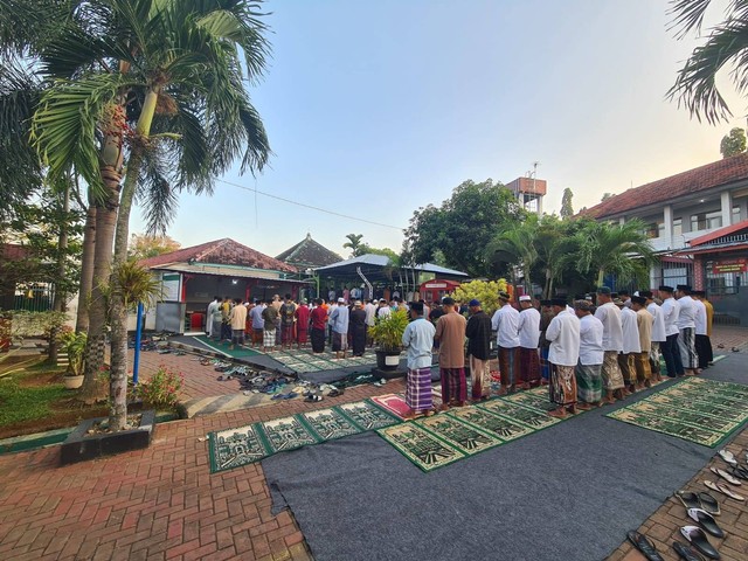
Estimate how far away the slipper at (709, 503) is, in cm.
277.0
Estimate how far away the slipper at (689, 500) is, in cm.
279.9
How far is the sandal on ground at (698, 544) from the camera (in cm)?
233.0
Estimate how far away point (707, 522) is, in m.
2.529
